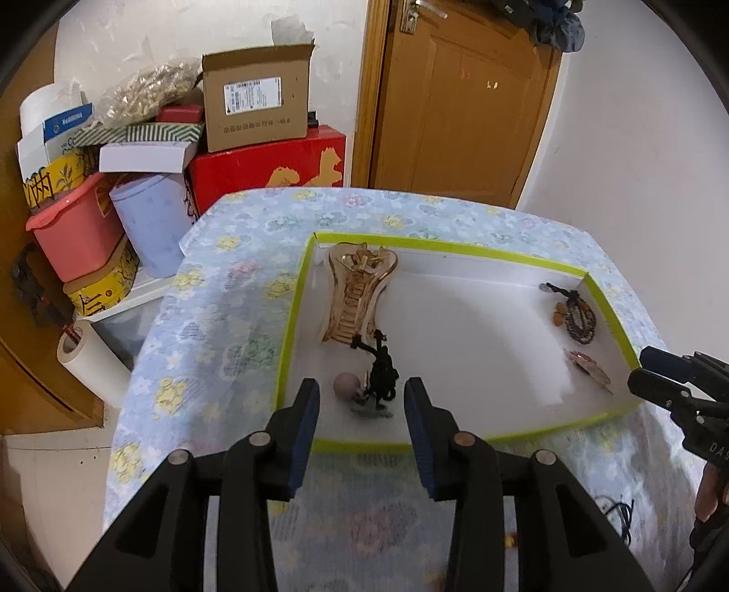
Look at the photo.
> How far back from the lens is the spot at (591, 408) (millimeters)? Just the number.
154
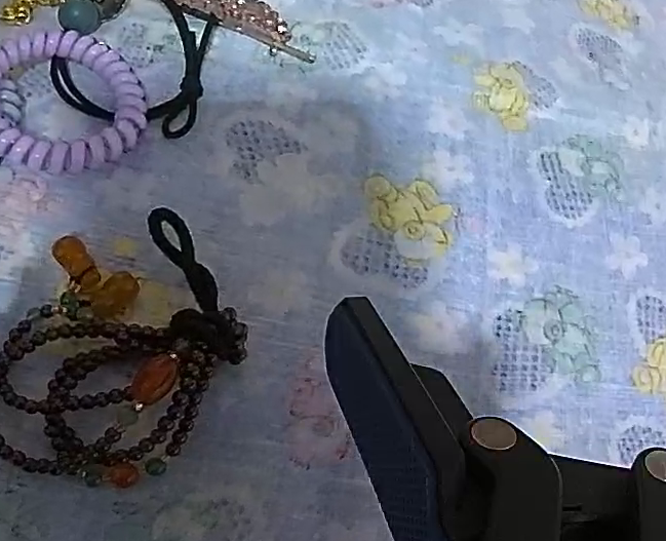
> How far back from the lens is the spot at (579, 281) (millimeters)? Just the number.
175
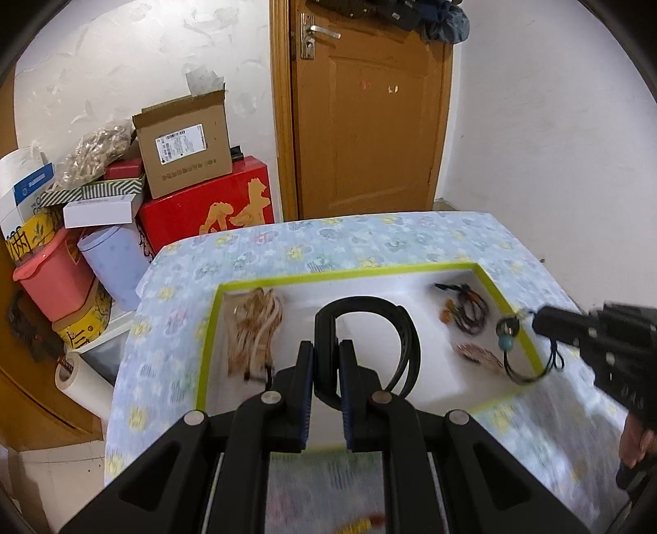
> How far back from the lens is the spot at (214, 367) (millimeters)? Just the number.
183
